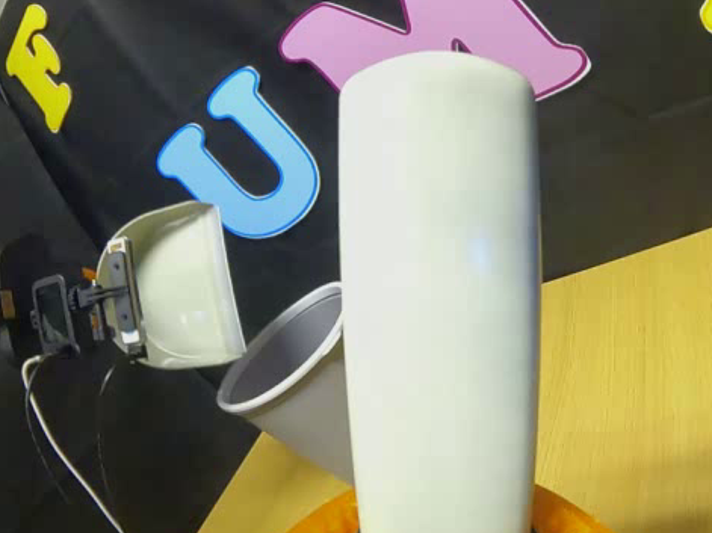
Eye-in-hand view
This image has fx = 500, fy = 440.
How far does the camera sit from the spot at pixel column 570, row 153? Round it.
55 centimeters
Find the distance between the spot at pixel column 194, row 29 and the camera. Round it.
63 centimeters
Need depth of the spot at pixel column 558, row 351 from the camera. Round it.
56 centimeters
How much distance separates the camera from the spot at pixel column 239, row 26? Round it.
61 centimeters
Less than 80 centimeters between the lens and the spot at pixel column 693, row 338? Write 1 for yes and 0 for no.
1
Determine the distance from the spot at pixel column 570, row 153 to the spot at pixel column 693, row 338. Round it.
29 centimeters
